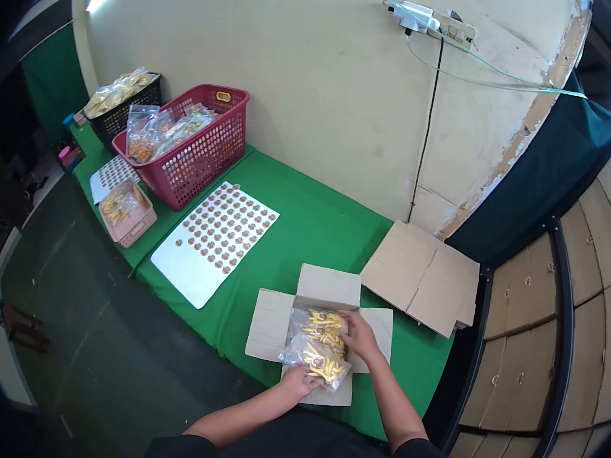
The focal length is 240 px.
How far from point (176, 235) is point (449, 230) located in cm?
108.5

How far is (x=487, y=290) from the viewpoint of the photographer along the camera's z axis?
682 mm

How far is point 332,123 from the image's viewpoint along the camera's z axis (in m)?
0.765

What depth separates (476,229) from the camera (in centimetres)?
70.4

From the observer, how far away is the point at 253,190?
3.189 ft

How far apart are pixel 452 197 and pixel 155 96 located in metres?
1.699

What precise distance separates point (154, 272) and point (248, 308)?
0.398m

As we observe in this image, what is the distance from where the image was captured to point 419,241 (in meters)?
0.819

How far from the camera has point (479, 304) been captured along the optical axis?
680 millimetres

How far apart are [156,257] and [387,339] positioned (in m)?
0.857

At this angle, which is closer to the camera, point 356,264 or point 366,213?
point 356,264

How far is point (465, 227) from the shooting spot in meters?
0.746

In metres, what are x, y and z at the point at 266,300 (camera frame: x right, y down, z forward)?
(-0.108, 0.197, 0.622)

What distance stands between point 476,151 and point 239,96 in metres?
0.926

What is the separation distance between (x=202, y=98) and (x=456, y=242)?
4.455 feet

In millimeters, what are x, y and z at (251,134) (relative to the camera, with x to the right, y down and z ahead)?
(-273, -465, 1071)

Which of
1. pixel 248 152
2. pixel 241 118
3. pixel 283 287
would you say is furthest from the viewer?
pixel 248 152

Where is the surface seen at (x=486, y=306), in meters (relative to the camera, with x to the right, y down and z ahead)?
(0.661, 0.296, 0.641)

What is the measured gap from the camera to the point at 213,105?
3.294 ft

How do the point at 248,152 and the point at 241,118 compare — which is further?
the point at 248,152

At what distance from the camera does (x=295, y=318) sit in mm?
656

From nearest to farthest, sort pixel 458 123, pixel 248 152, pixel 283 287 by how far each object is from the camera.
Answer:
pixel 458 123, pixel 283 287, pixel 248 152

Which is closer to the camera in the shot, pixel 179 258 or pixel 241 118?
pixel 179 258
